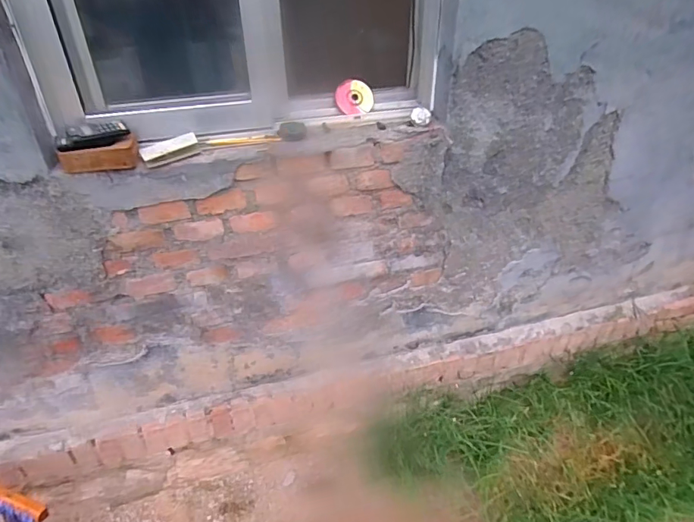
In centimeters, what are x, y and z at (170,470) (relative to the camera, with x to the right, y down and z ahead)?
(-52.8, 62.7, 135.5)

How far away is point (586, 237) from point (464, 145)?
573 millimetres

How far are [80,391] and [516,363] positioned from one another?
52.03 inches

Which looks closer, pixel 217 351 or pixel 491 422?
pixel 217 351

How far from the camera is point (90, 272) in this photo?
3.353 ft

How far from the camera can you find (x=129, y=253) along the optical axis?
1035mm

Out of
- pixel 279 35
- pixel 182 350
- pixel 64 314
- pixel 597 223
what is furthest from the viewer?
pixel 597 223

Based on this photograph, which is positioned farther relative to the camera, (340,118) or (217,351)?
(217,351)

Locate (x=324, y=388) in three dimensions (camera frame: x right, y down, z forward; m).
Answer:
(-0.069, 0.393, 1.402)

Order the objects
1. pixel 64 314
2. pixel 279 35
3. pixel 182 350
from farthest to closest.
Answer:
pixel 182 350 > pixel 64 314 > pixel 279 35

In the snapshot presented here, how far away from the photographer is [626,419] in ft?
4.679

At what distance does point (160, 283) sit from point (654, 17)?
1.354 meters

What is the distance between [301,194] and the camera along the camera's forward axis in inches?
42.52

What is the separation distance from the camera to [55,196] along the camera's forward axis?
0.917 meters

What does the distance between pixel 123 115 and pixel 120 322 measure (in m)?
0.492

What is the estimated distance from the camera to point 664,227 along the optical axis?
4.824ft

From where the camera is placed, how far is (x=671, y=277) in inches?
63.50

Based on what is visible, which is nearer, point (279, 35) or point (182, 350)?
point (279, 35)

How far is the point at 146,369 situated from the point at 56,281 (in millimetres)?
327

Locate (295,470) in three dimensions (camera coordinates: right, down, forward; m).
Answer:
(-0.160, 0.655, 1.419)

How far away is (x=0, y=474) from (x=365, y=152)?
49.36 inches

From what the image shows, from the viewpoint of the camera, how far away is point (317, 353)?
53.09 inches

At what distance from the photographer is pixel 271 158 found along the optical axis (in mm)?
1016
